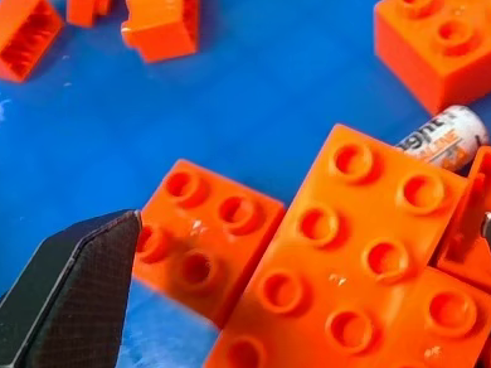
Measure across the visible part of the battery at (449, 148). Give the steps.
Actual span ≈ 1.4 cm
Edges: (429, 120), (462, 166)
Span in pixels = sqrt((462 - 429)^2 + (166 - 120)^2) = 57 px
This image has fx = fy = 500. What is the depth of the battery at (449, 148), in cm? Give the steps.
Depth = focal length * actual span / span in pixels = 500 * 1.4 / 57 = 12.3 cm
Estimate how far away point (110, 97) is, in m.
0.166
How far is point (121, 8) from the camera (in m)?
0.187
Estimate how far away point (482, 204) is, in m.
0.110
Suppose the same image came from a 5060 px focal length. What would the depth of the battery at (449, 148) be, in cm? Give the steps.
Depth = focal length * actual span / span in pixels = 5060 * 1.4 / 57 = 124.3 cm
